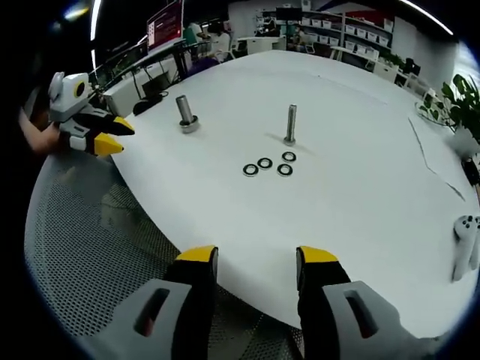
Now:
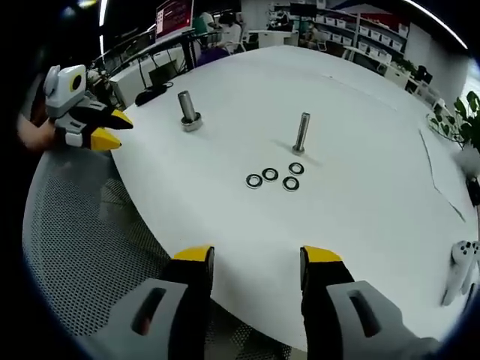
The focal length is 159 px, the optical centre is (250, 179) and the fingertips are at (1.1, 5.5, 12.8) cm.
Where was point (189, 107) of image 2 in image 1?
[186, 110]
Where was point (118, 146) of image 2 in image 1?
[120, 150]
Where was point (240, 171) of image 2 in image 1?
[236, 163]
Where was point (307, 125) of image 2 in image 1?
[294, 116]
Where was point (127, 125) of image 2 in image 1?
[129, 131]
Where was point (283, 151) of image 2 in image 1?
[275, 142]
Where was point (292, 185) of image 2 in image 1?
[286, 170]
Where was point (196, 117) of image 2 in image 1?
[193, 119]
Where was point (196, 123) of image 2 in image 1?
[194, 125]
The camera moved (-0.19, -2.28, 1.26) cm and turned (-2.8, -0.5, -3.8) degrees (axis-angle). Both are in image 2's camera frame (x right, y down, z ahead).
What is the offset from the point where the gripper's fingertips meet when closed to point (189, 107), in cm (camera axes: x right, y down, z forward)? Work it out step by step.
Match in image 1: (186, 110)
Lens distortion: too large to triangulate
Depth: about 21.9 cm
Right of the camera: about -9.6 cm
Down from the camera: about -11.3 cm
Offset = (right, down, depth) - fingertips = (-9.6, -11.3, 21.9) - (1.1, 5.5, 12.8) = (-10.7, -16.8, 9.1) cm
Between the fingers? no
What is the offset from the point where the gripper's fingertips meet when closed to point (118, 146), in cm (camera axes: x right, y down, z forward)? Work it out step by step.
Match in image 1: (120, 150)
Lens distortion: too large to triangulate
Depth: about 16.4 cm
Right of the camera: about -18.9 cm
Down from the camera: about -4.6 cm
Offset = (right, down, depth) - fingertips = (-18.9, -4.6, 16.4) - (1.1, 5.5, 12.8) = (-20.0, -10.1, 3.6) cm
Between the fingers? no
